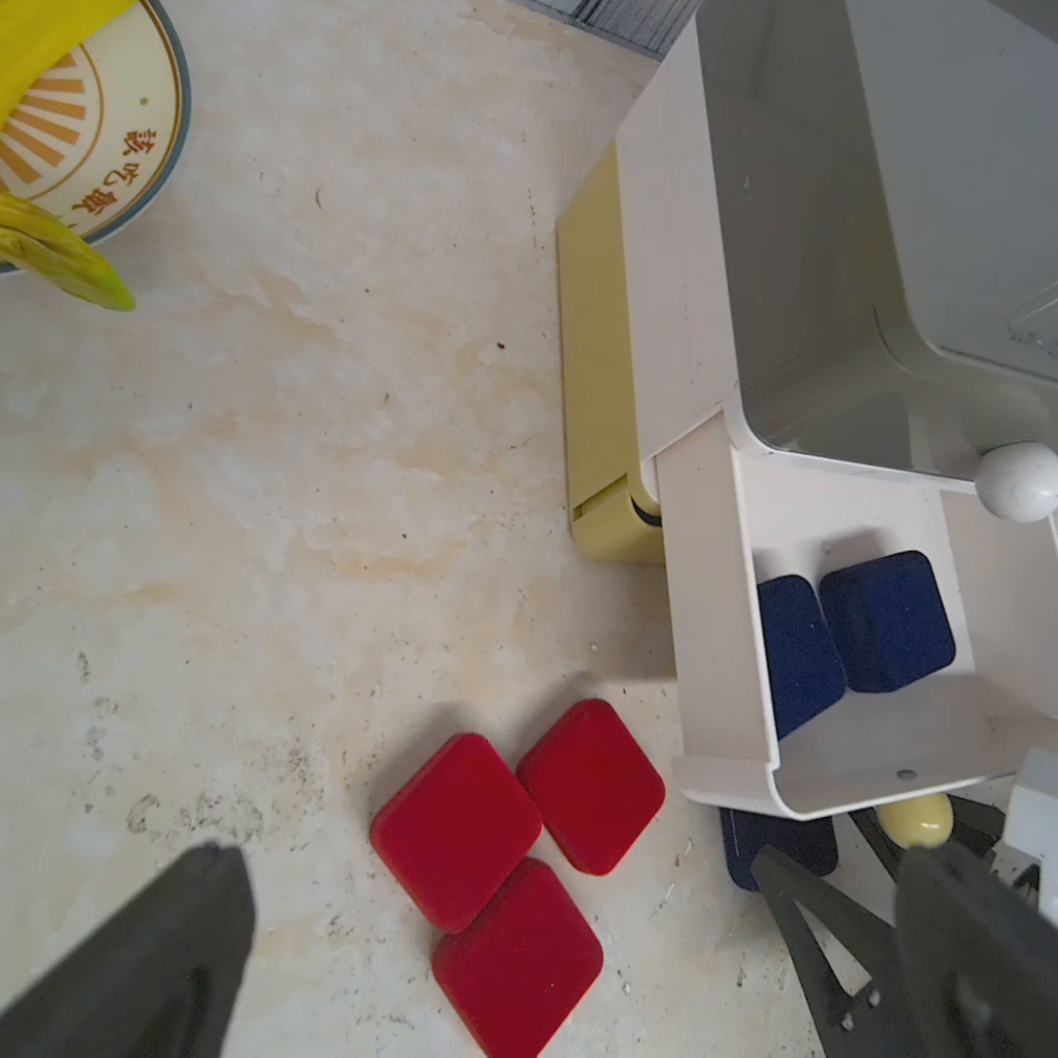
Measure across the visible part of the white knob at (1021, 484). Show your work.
Physical size ≈ 2.7 cm
Endpoints: (1021, 443), (1021, 522)
Apparent size = 522 - 443 = 79 px
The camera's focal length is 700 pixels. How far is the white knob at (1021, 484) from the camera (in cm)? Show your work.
Distance = focal length * physical size / apparent size = 700 * 2.7 / 79 = 23.9 cm
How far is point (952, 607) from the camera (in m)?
0.355
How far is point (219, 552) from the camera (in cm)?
29.6
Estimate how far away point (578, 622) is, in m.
0.360
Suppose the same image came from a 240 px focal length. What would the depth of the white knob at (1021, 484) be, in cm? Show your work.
Distance = focal length * physical size / apparent size = 240 * 2.7 / 79 = 8.2 cm
